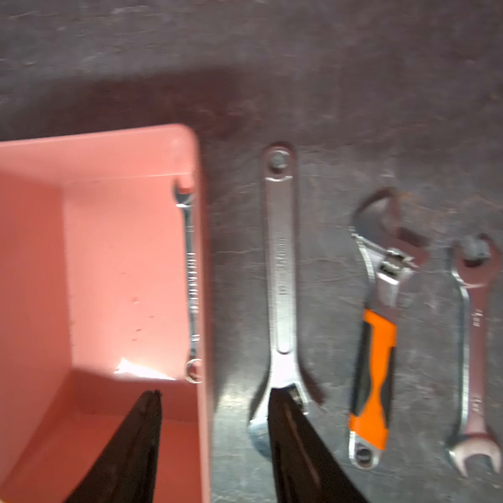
In which lateral direction, left or right, does the adjustable wrench near (395, 257) sit relative to the gripper?
Answer: Right.
Which way must you shift to be aligned with the salmon-pink storage box near (73, 215): left or right?
Answer: Left.
How far ahead along the tool axis is the adjustable wrench near (395, 257) from the TCP?
Answer: About 132 mm.
